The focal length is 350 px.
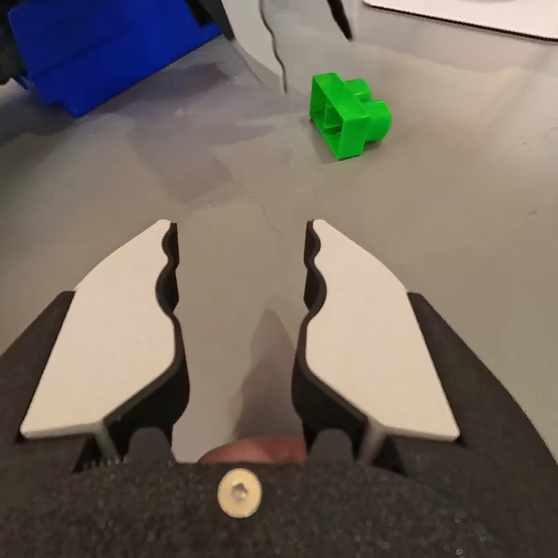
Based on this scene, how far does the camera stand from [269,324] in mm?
192

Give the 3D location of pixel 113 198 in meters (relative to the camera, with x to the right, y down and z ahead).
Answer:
(-0.131, -0.065, 0.260)

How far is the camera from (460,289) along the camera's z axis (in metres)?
0.192

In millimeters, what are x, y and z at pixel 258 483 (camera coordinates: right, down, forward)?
(-3, 29, 53)

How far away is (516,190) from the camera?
221 mm

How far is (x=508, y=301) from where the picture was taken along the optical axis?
18.6 centimetres

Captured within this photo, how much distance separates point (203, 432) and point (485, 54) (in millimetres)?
358

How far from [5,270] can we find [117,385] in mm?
236

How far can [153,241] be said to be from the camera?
10.7 cm

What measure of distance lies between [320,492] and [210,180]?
238 mm

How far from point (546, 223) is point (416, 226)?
0.214ft

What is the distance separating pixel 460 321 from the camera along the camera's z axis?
183mm

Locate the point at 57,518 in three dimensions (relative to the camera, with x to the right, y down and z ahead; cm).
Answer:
(-3.0, 3.1, 4.7)

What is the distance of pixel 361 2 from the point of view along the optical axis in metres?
0.385

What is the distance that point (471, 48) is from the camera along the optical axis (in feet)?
1.005

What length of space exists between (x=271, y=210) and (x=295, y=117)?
4.11 inches

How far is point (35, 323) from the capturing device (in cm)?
7.7
